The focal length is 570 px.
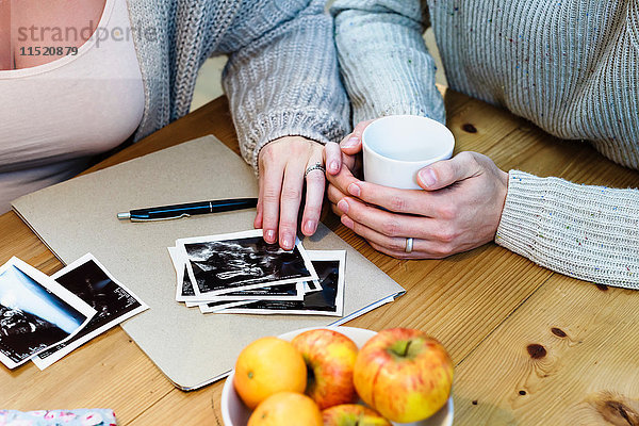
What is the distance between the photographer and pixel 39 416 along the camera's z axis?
0.56 meters

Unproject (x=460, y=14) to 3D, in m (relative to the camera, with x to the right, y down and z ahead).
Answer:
(0.25, -0.35, 1.03)

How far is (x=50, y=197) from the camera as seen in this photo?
33.4 inches

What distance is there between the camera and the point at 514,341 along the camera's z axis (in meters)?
0.67

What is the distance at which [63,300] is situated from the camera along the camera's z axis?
2.25ft

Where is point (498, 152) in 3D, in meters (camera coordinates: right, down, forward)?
(0.30, -0.10, 0.97)

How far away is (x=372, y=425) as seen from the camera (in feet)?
1.41

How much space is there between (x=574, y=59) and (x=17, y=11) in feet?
2.81

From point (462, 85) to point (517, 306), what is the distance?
0.55 meters

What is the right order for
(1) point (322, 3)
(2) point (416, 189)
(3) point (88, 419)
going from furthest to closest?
(1) point (322, 3) → (2) point (416, 189) → (3) point (88, 419)

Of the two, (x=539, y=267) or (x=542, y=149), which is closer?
(x=539, y=267)

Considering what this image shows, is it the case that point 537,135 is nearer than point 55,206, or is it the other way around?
point 55,206

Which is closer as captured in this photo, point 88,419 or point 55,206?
point 88,419

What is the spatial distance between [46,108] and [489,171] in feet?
2.12

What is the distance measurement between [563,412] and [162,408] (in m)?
0.42

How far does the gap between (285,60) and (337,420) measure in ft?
2.52

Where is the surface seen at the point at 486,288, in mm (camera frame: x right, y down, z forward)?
(216, 97, 745)

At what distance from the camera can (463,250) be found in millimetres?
795

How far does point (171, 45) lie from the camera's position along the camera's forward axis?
102 cm

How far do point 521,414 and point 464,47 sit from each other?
695mm

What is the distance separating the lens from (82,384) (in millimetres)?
608

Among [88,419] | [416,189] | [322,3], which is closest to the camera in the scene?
[88,419]

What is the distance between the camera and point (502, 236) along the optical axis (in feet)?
2.62
